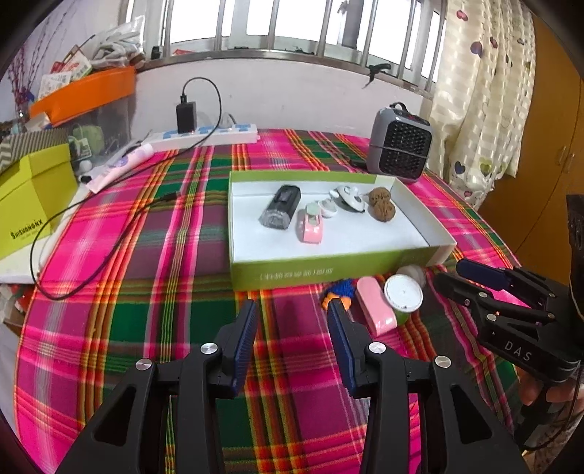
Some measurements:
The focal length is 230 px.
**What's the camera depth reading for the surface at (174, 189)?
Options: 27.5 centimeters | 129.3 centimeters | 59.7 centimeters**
27.5 centimeters

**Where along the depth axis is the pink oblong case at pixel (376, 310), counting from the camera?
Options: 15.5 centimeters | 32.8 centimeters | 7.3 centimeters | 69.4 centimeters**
15.5 centimeters

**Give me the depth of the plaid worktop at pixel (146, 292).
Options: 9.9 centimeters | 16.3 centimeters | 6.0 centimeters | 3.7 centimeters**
16.3 centimeters

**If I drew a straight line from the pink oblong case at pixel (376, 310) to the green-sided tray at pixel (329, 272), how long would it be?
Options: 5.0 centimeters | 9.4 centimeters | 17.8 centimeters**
5.0 centimeters

